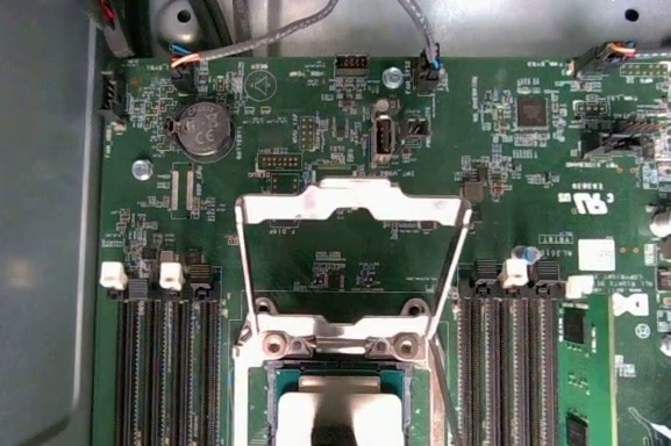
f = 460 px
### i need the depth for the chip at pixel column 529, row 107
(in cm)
around 17.2 centimetres

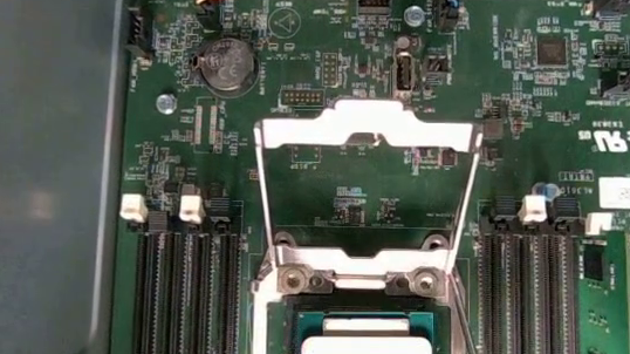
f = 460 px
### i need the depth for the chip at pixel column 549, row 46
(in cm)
around 17.5 centimetres

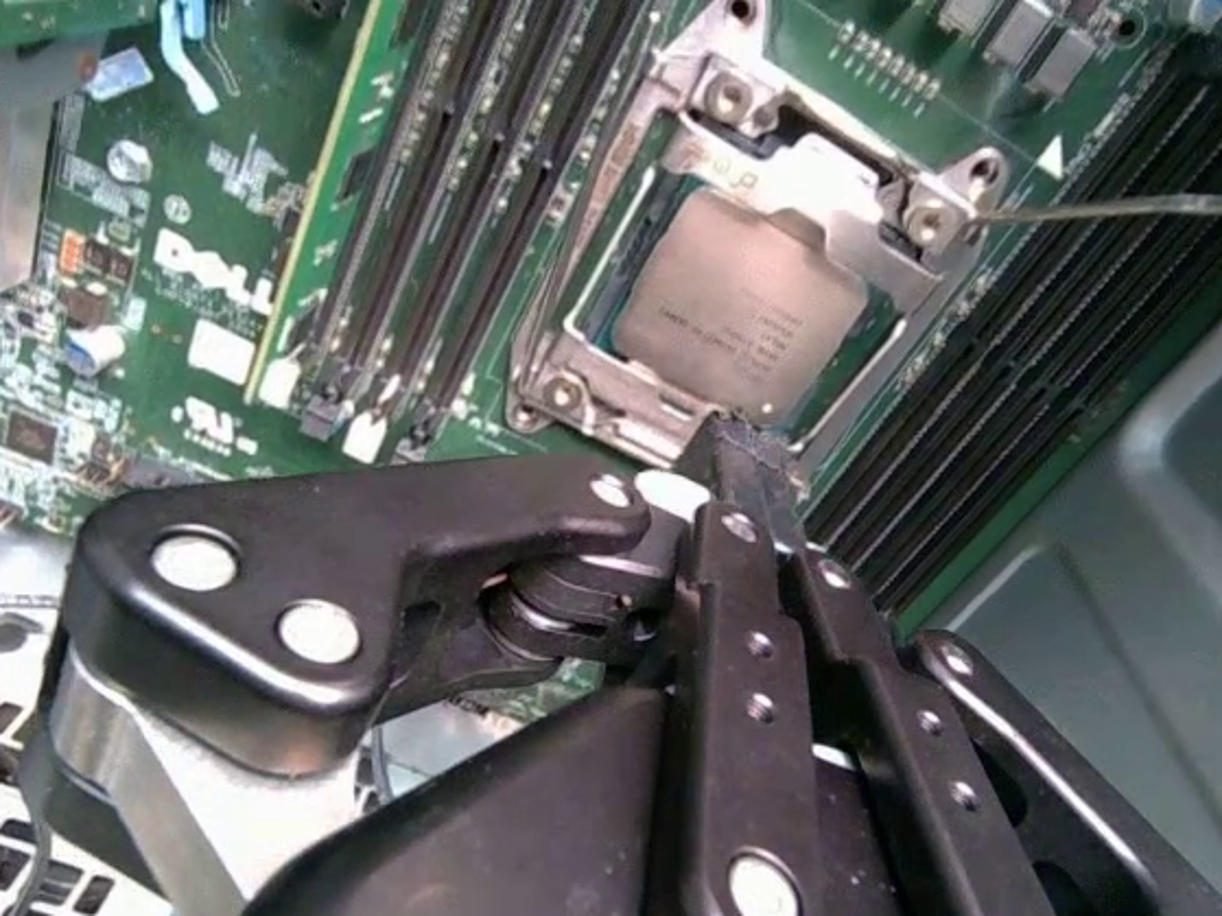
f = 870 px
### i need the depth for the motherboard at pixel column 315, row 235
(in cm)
around 15.3 centimetres

